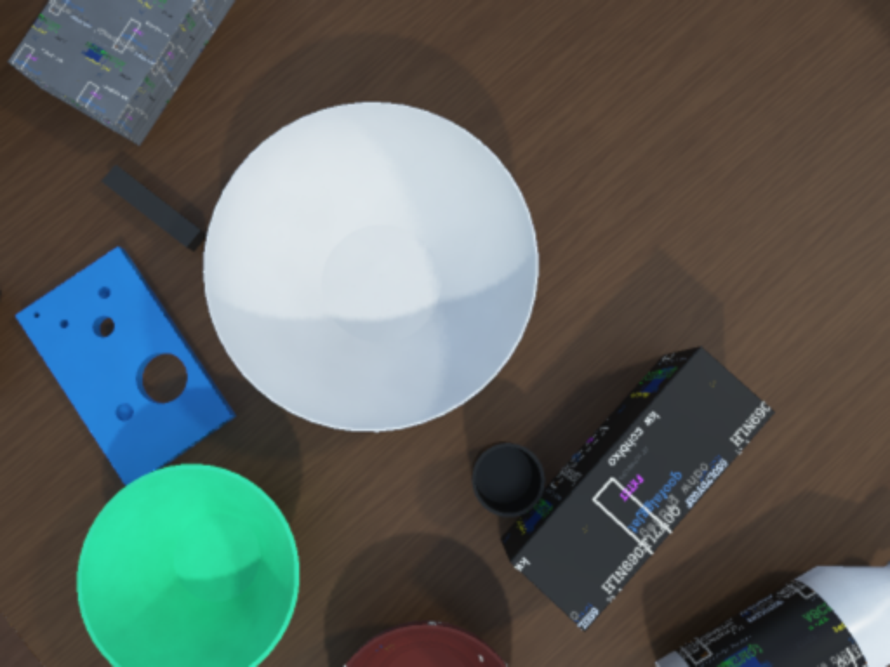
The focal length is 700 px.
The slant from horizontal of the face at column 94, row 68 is 0°.
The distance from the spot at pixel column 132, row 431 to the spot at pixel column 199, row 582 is 11.8 centimetres.
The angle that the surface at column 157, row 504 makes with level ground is 56°.
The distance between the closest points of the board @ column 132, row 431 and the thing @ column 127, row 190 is 3.0 centimetres.
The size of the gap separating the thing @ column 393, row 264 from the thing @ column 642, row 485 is 8.4 centimetres.
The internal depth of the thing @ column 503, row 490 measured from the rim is 4.2 centimetres.
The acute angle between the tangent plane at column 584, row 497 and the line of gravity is 89°.
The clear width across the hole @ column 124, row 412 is 1.3 centimetres.
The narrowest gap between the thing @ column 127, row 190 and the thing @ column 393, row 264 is 4.7 centimetres.
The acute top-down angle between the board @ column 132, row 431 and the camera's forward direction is 36°.
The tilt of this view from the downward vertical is 6°.
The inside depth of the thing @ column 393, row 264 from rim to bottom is 7.4 centimetres.
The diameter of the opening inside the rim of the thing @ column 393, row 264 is 21.2 centimetres.
